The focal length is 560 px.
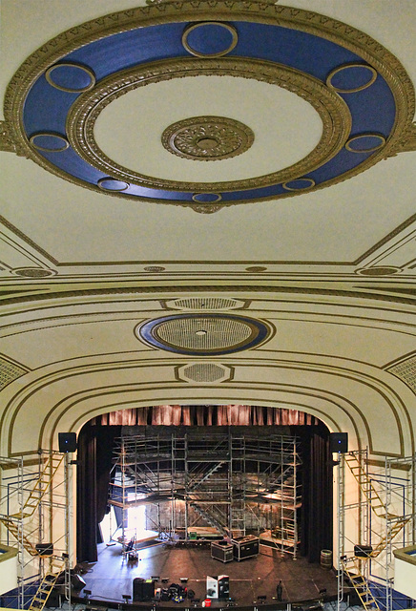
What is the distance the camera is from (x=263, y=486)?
2086 cm

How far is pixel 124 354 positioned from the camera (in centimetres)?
1250

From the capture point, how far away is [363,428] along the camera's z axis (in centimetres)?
1555

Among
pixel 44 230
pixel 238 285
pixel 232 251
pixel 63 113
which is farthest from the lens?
pixel 238 285

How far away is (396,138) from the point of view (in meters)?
3.50

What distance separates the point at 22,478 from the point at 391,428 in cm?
911

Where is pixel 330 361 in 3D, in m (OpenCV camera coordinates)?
(2.70, 1.23, 12.38)

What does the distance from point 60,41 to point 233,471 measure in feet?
66.5

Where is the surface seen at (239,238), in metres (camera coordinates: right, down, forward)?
(0.33, -0.69, 5.75)

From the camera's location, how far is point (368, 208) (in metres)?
4.80

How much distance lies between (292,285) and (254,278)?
729 millimetres

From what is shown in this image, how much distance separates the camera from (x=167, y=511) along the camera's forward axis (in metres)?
21.7

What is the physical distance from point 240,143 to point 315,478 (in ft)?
57.2

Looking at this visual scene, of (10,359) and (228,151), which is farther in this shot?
(10,359)

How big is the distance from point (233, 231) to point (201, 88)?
264 centimetres

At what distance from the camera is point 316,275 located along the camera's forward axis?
7.21 metres

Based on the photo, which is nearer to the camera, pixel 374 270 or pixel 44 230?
pixel 44 230

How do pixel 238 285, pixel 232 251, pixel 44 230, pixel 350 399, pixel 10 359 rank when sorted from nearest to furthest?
pixel 44 230, pixel 232 251, pixel 238 285, pixel 10 359, pixel 350 399

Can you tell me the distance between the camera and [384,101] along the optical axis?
10.2 ft

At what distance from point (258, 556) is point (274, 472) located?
2916 millimetres

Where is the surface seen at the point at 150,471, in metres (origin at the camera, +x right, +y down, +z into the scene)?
(-2.20, 6.32, 21.48)

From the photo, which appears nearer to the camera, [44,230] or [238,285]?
[44,230]

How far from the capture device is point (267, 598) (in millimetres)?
15312
